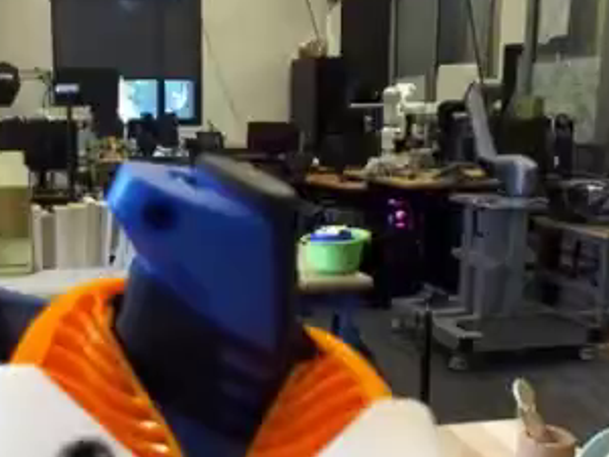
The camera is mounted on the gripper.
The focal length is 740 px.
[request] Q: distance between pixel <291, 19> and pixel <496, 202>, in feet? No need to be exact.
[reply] 14 ft.
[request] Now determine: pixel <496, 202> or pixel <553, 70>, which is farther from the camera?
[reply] Pixel <553, 70>.
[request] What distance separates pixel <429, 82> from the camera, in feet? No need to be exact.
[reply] 24 ft.
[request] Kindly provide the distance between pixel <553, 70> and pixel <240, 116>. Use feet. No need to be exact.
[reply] 10 ft.
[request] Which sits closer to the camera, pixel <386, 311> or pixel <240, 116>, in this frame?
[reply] Pixel <386, 311>.
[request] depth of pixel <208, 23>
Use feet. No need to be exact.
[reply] 25 ft.
